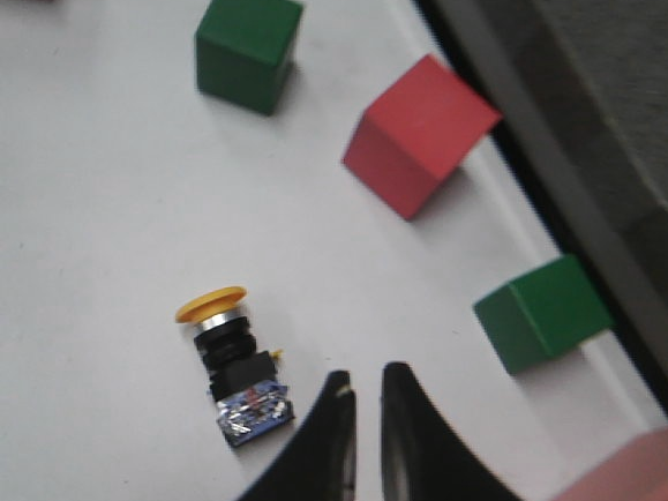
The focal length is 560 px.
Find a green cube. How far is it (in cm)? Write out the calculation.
Location: (537, 318)
Edge pixels: (492, 342), (592, 286)
Apparent span = √((592 − 492)² + (342 − 286)²) = 115 px
True span ≈ 6.4 cm
Distance = focal length × true span / apparent span = 560 × 6.4 / 115 = 31.2 cm
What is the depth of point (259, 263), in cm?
32.2
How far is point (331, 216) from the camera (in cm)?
34.2
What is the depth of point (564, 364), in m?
0.34
